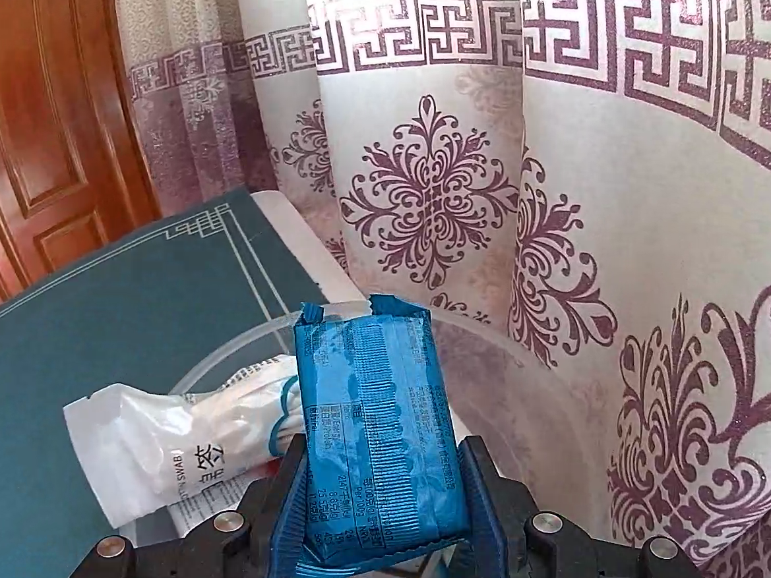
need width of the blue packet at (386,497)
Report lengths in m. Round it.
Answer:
It measures about 0.04 m.
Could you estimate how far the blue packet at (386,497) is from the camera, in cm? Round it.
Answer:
Roughly 10 cm.
